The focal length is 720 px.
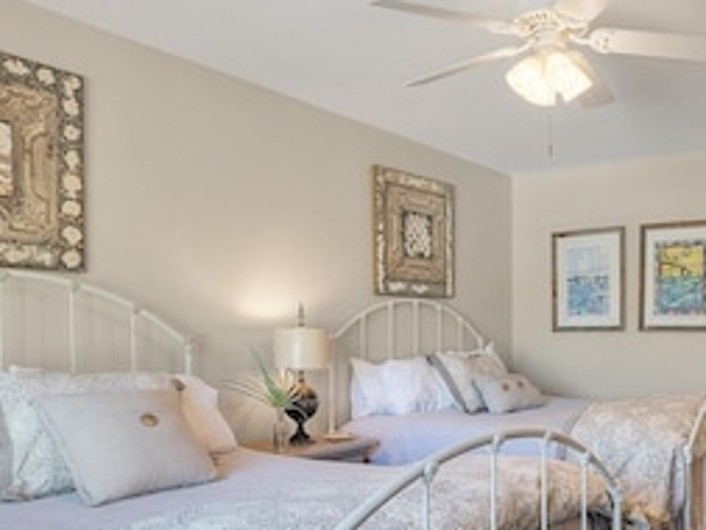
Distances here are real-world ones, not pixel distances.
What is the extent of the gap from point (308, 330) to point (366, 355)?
0.88m

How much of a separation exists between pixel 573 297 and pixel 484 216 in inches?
35.6

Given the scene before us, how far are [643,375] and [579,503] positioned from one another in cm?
325

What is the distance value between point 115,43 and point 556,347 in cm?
345

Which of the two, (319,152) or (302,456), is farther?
(319,152)

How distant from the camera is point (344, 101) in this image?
13.7ft

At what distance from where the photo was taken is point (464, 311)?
513 centimetres

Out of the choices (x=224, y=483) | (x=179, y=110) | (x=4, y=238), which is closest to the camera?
(x=224, y=483)

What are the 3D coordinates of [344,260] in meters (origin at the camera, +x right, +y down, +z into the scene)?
(0.00, 0.00, 4.33)

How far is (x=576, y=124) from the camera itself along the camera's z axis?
4299 millimetres

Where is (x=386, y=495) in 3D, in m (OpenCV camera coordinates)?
(0.06, 0.41, 1.27)

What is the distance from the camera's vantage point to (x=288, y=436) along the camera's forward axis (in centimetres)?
379

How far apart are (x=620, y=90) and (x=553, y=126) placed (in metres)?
0.71

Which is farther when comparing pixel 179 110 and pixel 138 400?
pixel 179 110

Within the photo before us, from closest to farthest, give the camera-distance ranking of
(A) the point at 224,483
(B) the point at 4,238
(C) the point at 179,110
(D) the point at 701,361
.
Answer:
(A) the point at 224,483 < (B) the point at 4,238 < (C) the point at 179,110 < (D) the point at 701,361

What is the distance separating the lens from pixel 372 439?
3.67 m

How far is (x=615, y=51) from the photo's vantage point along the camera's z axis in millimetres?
2447

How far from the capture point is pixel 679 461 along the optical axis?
8.89 feet

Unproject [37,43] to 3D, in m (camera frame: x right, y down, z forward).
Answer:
(-1.13, -0.81, 3.29)

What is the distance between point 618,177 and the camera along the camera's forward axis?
511 cm

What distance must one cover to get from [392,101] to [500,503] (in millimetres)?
2825

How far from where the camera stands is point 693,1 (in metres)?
2.63
